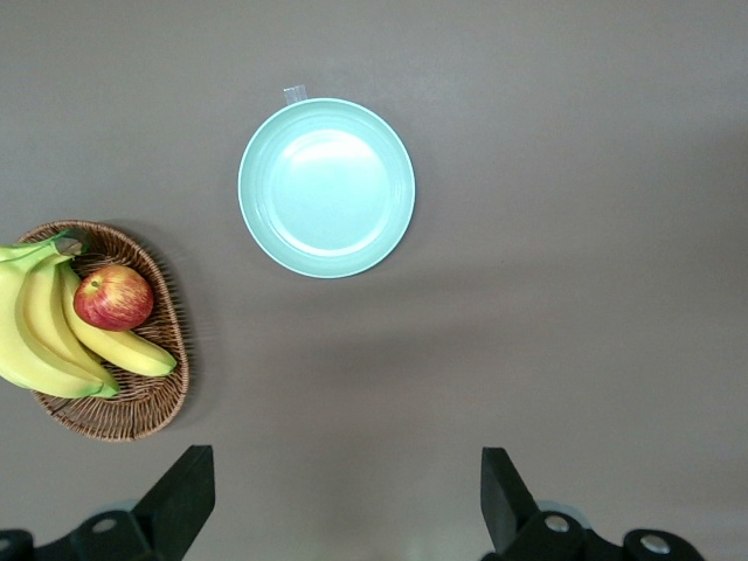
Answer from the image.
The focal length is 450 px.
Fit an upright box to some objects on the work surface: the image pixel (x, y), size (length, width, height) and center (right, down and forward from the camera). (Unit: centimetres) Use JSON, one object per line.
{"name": "light blue plate", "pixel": [326, 187], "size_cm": [19.2, 19.1, 2.1], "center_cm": [-5.2, -10.2, 51.7]}

